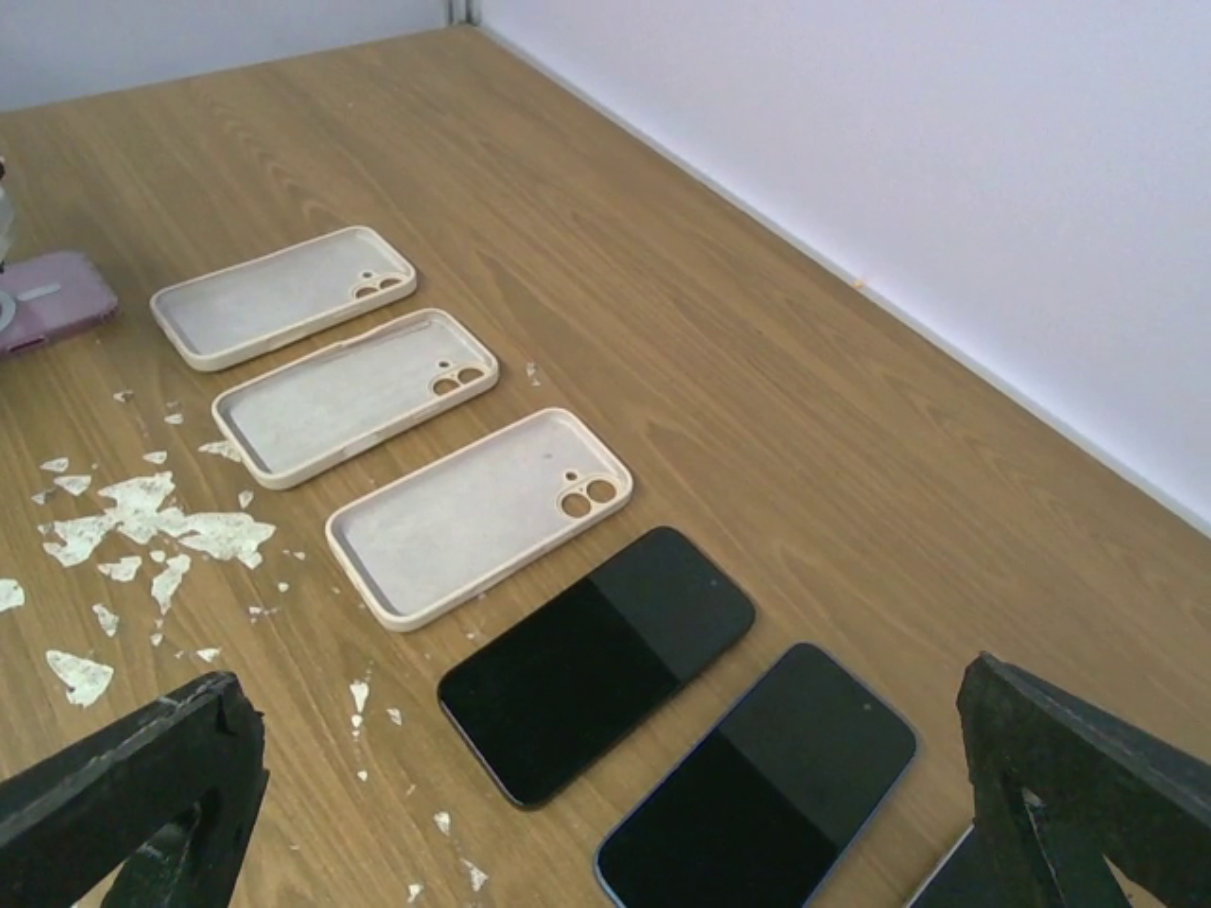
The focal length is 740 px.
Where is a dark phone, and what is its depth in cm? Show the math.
Pixel: (574, 676)
Opposite edges: (475, 752), (723, 573)
Size in the image = √((723 − 475)² + (752 − 573)²) = 306 px
Real size ≈ 14.7 cm
Depth = focal length × real size / size in the image = 740 × 14.7 / 306 = 35.5 cm
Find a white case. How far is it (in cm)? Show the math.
Pixel: (464, 521)
Opposite edges: (353, 581), (610, 452)
Size in the image = √((610 − 353)² + (581 − 452)²) = 288 px
Real size ≈ 15.3 cm
Depth = focal length × real size / size in the image = 740 × 15.3 / 288 = 39.3 cm
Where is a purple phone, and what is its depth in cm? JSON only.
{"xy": [52, 294], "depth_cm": 44.1}
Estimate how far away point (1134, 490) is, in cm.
45.9
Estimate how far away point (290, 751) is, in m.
0.305
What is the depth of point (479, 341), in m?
0.472
